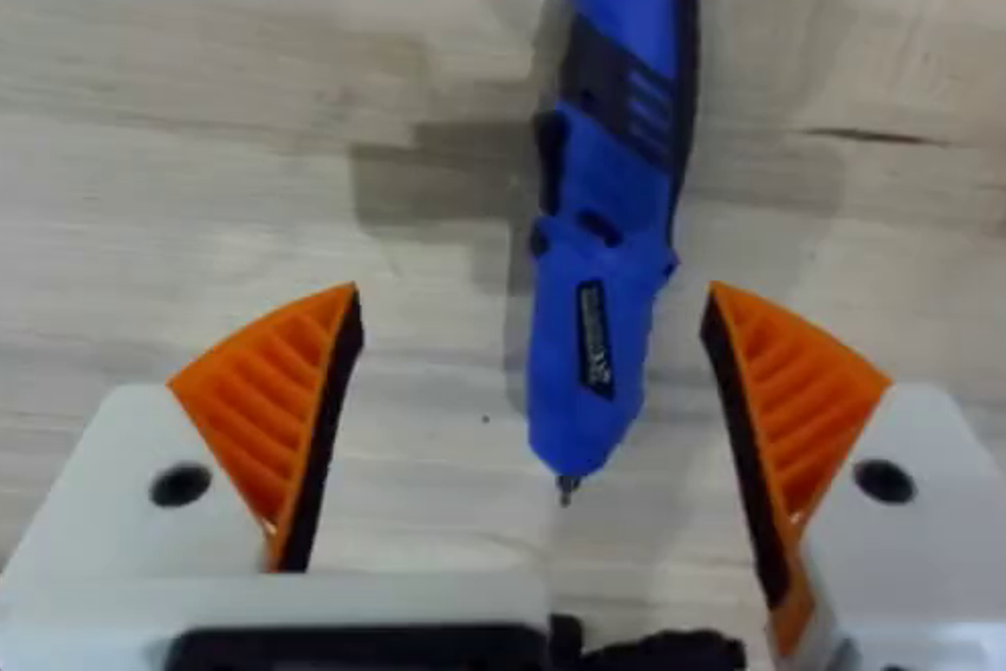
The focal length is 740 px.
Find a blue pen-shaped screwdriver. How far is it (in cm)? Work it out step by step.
Position in the image: (606, 204)
Edge pixels: (538, 211), (673, 228)
Size in the image = sqrt((673 - 538)^2 + (228 - 211)^2) = 136 px
Actual size ≈ 4.9 cm
Depth = focal length * actual size / size in the image = 740 * 4.9 / 136 = 26.7 cm
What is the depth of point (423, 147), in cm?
28.4
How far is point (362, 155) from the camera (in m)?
0.284
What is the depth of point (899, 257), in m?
0.316
